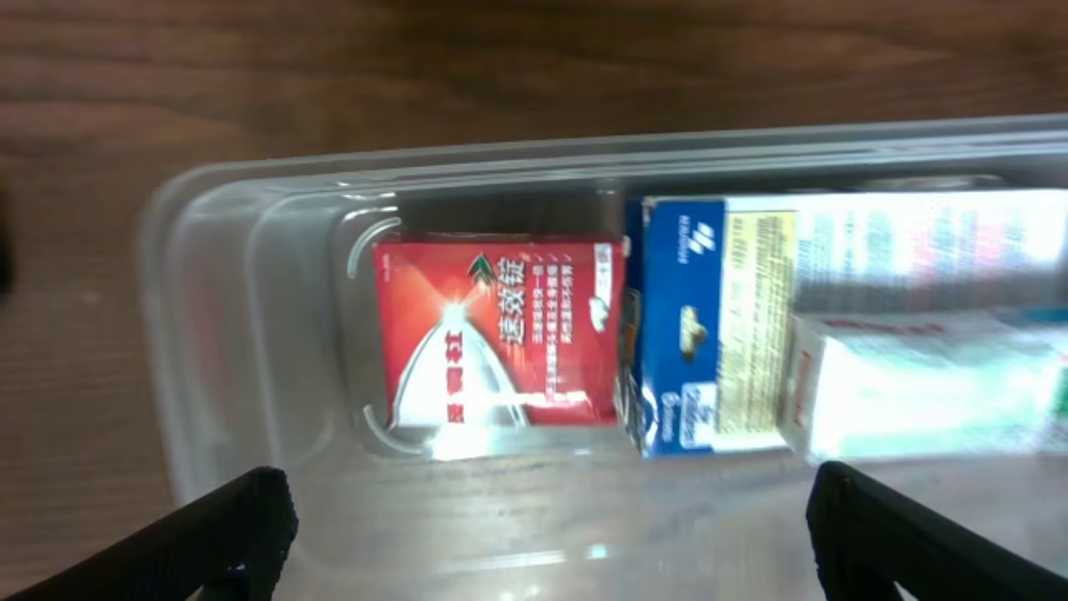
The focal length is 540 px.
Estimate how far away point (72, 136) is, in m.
0.201
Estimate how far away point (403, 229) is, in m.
0.217
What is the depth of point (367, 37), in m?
0.204
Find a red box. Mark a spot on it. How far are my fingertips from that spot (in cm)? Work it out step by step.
Where the fingertips would meet: pixel (532, 493), depth ≈ 9.5 cm
Red box: pixel (498, 309), depth ≈ 18.8 cm
Forward = object depth - fingertip depth = 18.8 - 9.5 = 9.3 cm
Right of the fingertips ≈ -1.3 cm
Down from the fingertips ≈ -3.1 cm
Straight-line distance = √(forward² + right² + down²) = √(9.3² + (-1.3)² + (-3.1)²) = 9.9 cm
